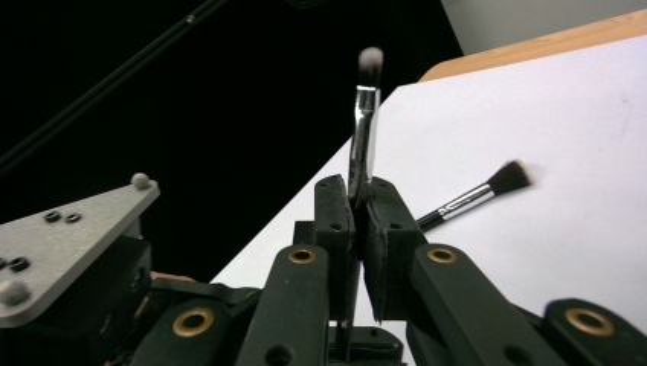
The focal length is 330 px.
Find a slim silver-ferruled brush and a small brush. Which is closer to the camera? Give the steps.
Slim silver-ferruled brush: pixel (371, 57), depth ≈ 8.3 cm
Small brush: pixel (510, 179), depth ≈ 26.2 cm
Compare the depths: 8.3 < 26.2
Closer: slim silver-ferruled brush
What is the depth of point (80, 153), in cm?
99.2
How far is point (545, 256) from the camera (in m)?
0.213
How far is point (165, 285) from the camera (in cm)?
14.8
